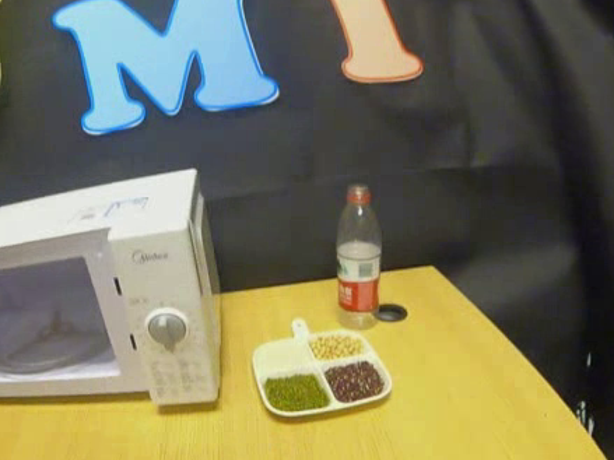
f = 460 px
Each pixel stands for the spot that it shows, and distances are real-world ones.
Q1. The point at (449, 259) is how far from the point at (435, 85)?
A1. approx 37.9 cm

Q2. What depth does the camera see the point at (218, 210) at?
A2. It's about 78.1 cm away.

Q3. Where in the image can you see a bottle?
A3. (358, 256)

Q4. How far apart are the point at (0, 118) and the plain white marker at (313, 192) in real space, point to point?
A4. I can't find the plain white marker in this picture.

